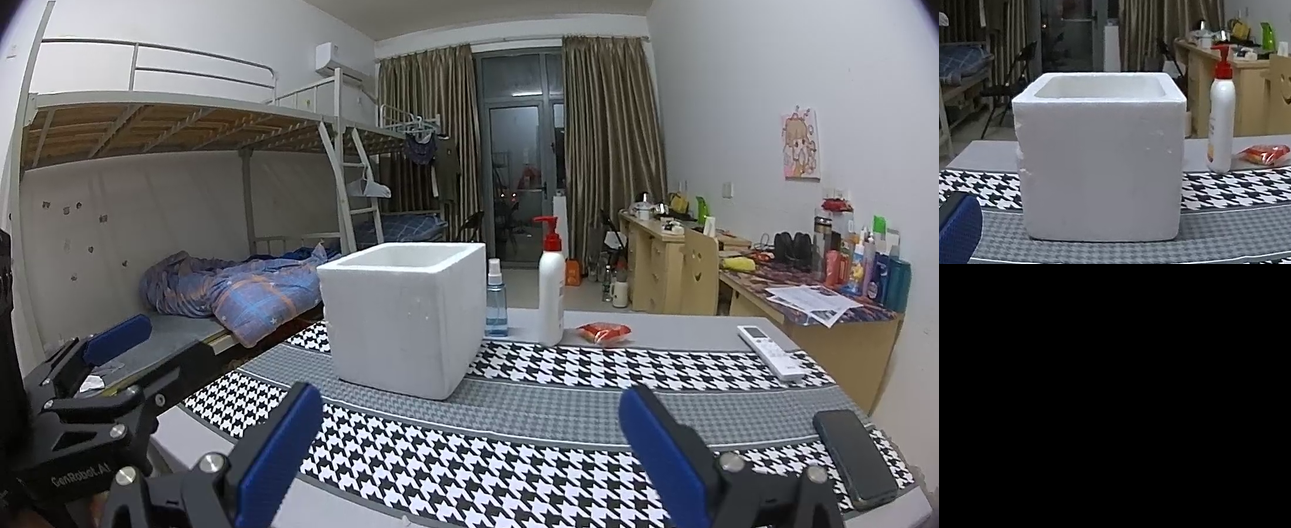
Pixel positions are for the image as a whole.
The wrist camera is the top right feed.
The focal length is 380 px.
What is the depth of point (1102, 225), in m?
0.384
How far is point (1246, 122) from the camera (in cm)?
207.7
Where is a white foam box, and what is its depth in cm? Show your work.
Pixel: (1101, 156)
Edges: (1018, 157), (1183, 157)
Apparent span = 1183 - 1018 = 165 px
Actual span: about 16.8 cm
Depth = focal length * actual span / apparent span = 380 * 16.8 / 165 = 38.7 cm
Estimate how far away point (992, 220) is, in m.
0.421
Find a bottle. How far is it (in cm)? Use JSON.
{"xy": [1222, 119], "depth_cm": 56.2}
